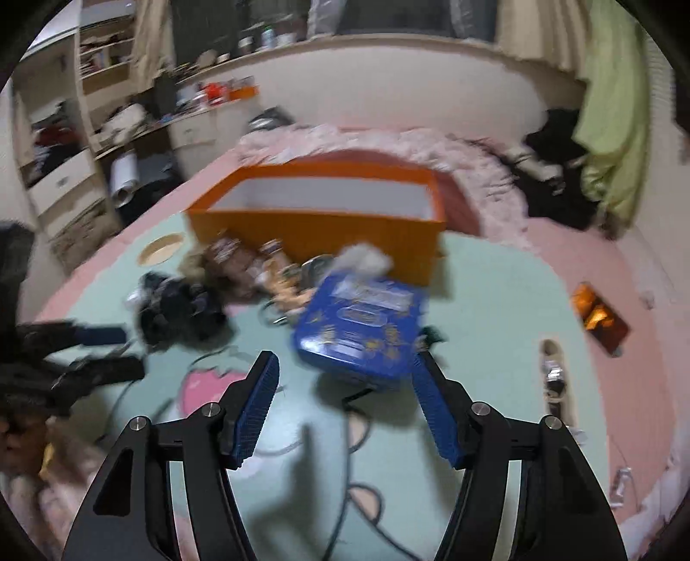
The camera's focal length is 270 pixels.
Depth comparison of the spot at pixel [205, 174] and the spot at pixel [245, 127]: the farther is the spot at pixel [245, 127].
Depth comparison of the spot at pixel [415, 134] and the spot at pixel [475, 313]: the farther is the spot at pixel [415, 134].
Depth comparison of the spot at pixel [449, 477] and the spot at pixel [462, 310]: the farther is the spot at pixel [462, 310].
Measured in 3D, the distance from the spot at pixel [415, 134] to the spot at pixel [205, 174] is 925 mm.
